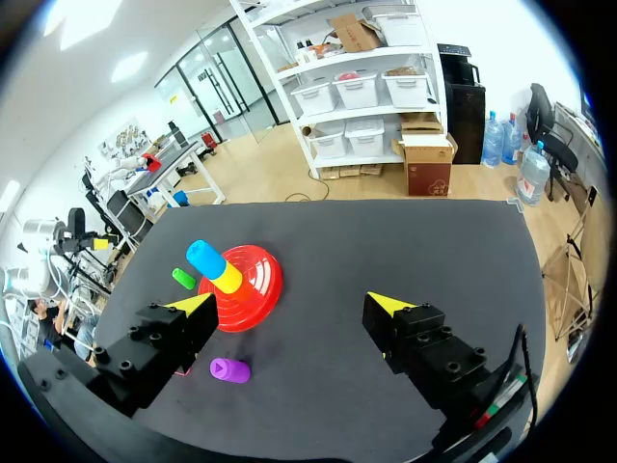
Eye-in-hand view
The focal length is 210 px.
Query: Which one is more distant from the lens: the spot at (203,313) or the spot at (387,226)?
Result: the spot at (387,226)
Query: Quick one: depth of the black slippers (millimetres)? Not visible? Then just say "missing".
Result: missing
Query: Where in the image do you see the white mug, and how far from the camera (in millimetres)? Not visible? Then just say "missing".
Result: missing
